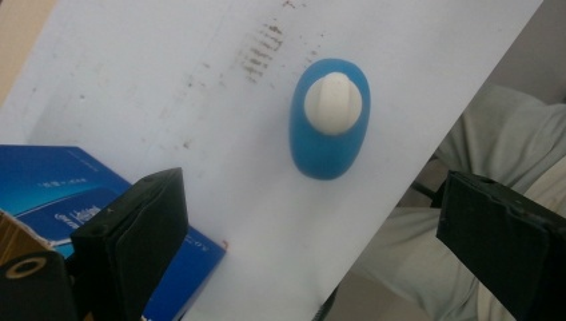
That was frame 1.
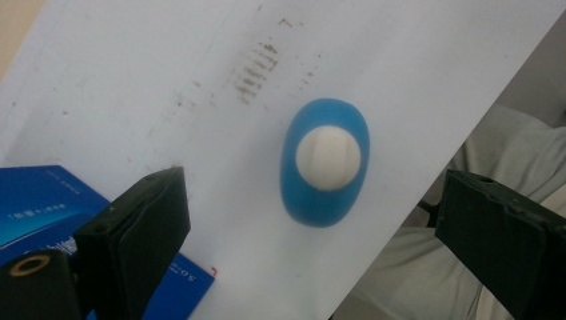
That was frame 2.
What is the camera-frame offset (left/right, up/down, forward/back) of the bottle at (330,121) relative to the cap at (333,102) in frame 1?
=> 0.1 cm to the left, then 1.0 cm down, then 0.5 cm forward
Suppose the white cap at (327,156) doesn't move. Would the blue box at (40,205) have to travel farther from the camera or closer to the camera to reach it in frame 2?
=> Closer
